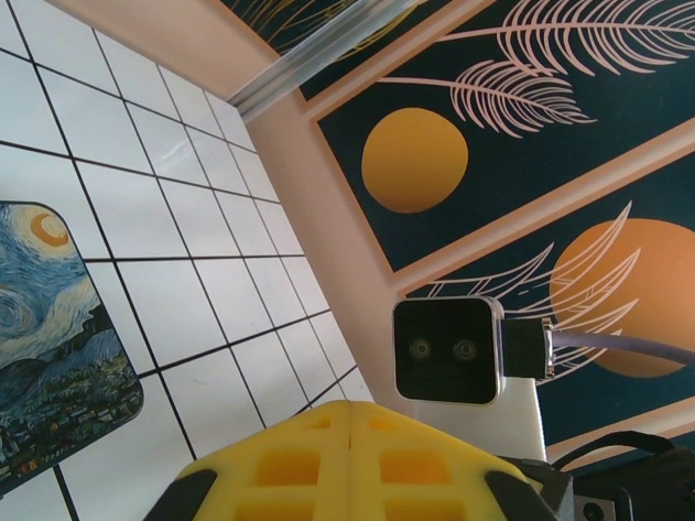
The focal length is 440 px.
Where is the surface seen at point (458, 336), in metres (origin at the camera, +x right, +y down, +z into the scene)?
(0.044, 0.030, 0.171)

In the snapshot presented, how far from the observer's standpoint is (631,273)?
0.634 m

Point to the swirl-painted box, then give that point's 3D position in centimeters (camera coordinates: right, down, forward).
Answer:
(49, 349), at (-14.1, 4.2, 20.2)

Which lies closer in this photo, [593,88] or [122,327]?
[122,327]

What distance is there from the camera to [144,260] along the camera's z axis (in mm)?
395

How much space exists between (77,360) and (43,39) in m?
0.368

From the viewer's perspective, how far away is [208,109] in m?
0.670

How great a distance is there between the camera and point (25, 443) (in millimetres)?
176

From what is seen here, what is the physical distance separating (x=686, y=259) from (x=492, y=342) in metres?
0.617

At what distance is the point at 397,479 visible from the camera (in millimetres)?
71

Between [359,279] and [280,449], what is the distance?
695mm

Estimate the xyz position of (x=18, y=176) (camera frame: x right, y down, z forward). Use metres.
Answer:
(-0.245, -0.062, 0.320)

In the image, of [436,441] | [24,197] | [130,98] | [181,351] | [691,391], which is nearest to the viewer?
[436,441]

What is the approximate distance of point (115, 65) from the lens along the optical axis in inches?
19.74

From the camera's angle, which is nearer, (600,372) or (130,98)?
(130,98)

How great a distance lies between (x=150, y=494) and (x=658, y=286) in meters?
0.680

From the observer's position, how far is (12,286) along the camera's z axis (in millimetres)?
201

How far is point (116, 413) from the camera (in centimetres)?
21.7
